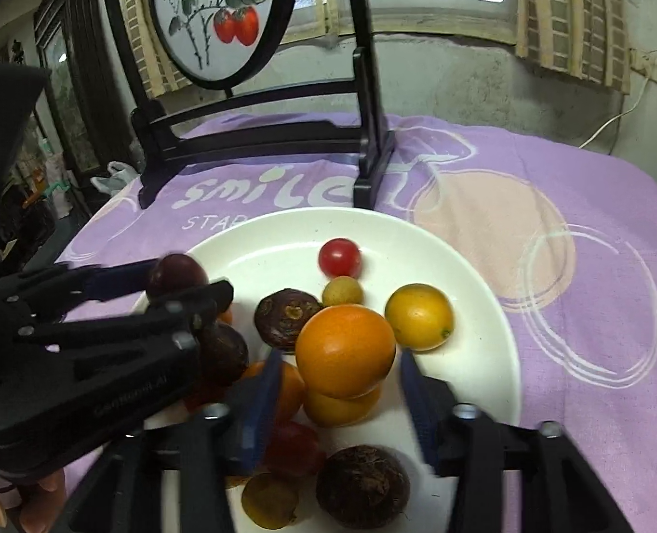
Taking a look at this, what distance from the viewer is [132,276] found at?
146 millimetres

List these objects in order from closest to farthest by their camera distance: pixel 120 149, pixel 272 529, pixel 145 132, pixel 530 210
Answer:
1. pixel 272 529
2. pixel 530 210
3. pixel 145 132
4. pixel 120 149

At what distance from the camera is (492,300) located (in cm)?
14.8

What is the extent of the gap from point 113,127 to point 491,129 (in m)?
1.573

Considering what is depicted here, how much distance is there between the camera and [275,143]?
0.337 meters

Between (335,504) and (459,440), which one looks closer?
(459,440)

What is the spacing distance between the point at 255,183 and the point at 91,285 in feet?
0.793

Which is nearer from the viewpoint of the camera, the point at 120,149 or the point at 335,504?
the point at 335,504

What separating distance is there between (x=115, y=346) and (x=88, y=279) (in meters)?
0.085

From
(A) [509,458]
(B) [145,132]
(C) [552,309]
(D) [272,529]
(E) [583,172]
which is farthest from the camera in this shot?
(B) [145,132]

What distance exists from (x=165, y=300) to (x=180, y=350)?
0.122 ft

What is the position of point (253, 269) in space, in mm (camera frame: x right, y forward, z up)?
(-59, 231, -2)

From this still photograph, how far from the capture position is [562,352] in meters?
0.139

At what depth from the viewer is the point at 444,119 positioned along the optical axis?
2.604ft

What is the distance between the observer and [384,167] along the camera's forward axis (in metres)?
0.307

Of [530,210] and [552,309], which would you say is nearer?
[552,309]

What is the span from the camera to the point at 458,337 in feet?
0.518

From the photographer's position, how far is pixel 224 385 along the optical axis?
14.2 cm

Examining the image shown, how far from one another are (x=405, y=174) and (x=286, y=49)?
797 millimetres

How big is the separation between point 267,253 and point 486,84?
838 mm

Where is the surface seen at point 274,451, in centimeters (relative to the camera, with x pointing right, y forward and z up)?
(-2.5, 11.1, -8.1)

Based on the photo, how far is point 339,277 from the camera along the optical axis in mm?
186

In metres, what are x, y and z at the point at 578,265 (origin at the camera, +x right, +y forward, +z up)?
(0.198, 0.175, 0.004)
